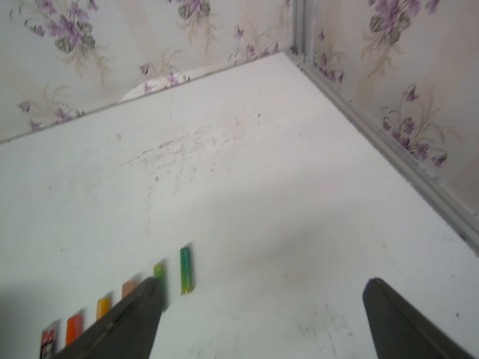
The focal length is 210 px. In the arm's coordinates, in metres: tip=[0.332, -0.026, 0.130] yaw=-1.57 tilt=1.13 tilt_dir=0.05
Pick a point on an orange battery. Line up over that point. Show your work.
Orange battery: at (74, 321)
Going straight down, the gripper lands at: (272, 319)
Gap right in the picture ~ -0.189 m
Gap up in the picture ~ -0.002 m
Picture right, in the arm's axes = (cos(yaw), sin(yaw)) = (cos(-1.57), sin(-1.57)) = (0.001, -1.000)
Picture up, in the arm's axes = (-sin(yaw), cos(yaw)) = (1.000, 0.001)
Move = gap right * picture right + gap up * picture up = -0.189 * (0.001, -1.000) + (-0.002) * (1.000, 0.001) = (-0.002, 0.189) m
Goal = tip + move = (0.332, -0.026) + (-0.002, 0.189) = (0.330, 0.163) m
Distance to move = sqrt((-0.002)**2 + 0.189**2) = 0.189 m
Lined up before moving (within 0.02 m)? 0.189 >= 0.02, so no
